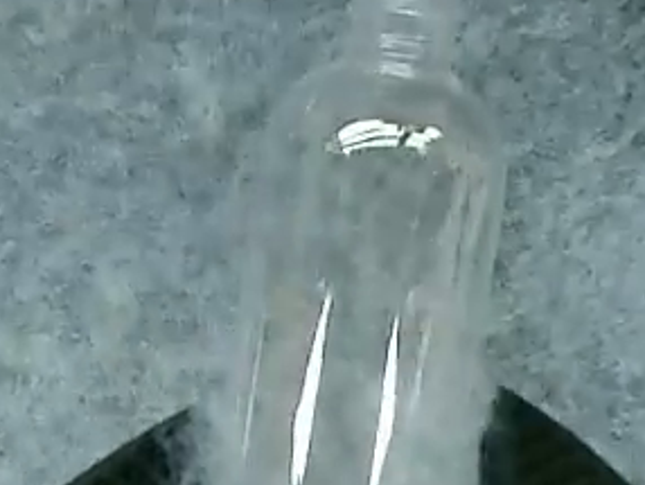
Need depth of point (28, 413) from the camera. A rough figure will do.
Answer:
20 centimetres
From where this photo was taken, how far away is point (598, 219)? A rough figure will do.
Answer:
19 centimetres
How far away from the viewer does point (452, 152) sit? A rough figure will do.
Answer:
19 centimetres
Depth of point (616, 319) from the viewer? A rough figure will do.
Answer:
19 centimetres
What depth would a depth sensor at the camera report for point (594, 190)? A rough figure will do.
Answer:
19 centimetres
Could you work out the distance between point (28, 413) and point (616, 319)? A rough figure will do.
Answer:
11 centimetres
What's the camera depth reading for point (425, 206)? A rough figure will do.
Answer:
19 centimetres
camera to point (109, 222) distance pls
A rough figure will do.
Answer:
19 centimetres
